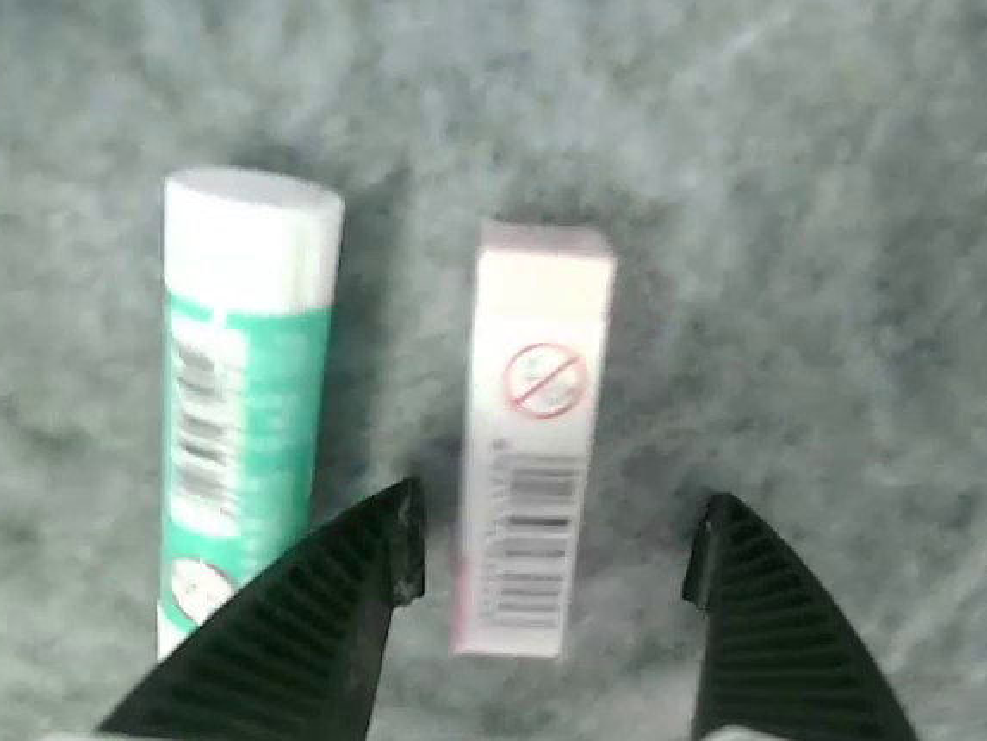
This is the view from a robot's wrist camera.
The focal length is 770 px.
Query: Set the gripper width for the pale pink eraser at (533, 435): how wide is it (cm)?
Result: ~1.6 centimeters
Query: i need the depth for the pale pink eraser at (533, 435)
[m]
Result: ~0.097 meters
